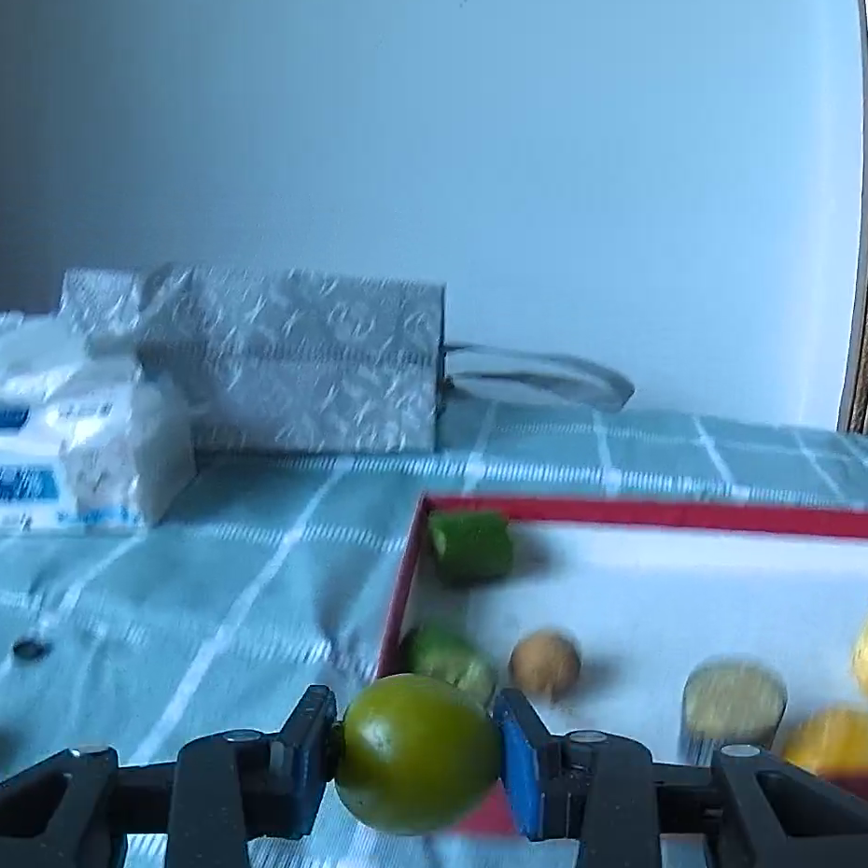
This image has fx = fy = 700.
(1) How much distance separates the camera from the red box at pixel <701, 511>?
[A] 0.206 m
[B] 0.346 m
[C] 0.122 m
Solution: [B] 0.346 m
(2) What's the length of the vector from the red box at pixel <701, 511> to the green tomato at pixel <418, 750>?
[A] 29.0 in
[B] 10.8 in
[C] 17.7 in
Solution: [B] 10.8 in
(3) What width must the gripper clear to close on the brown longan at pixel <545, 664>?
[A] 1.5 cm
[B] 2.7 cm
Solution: [B] 2.7 cm
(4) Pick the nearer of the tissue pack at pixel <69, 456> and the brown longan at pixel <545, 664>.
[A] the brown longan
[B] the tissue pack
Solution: [A] the brown longan
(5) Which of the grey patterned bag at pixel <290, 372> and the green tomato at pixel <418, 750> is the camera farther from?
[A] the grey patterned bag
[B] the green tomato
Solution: [A] the grey patterned bag
